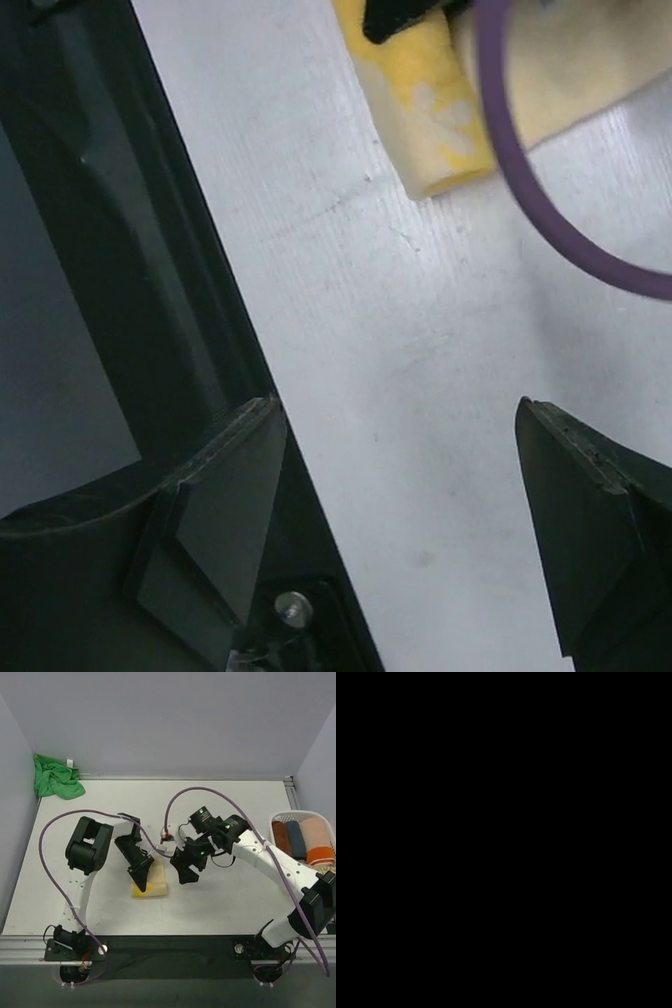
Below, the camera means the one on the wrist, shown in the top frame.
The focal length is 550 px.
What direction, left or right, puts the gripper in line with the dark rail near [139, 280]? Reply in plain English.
In the photo, the dark rail near [139, 280] is found to the left of the gripper.
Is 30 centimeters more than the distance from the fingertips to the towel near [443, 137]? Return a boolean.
true
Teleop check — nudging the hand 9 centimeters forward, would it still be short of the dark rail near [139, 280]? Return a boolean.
true
